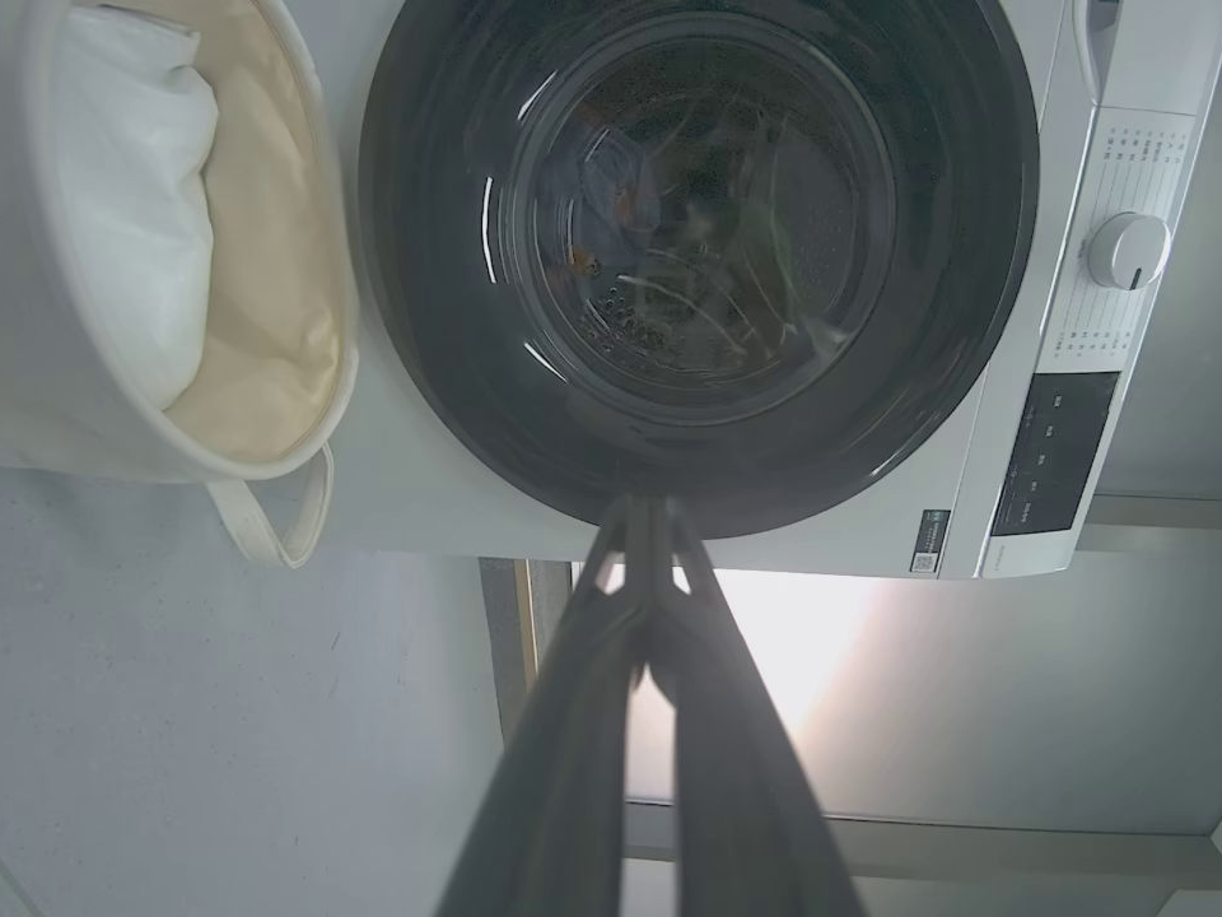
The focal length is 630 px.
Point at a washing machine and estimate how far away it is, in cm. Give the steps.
Position in the image: (764, 233)
Edges: (362, 289), (1156, 289)
Size in pixels = 1156 - 362 = 794 px
Physical size ≈ 60.6 cm
Distance = focal length × physical size / size in pixels = 630 × 60.6 / 794 = 48.1 cm
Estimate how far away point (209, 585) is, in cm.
63.7
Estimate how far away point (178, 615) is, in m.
0.597
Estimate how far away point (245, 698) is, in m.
0.699
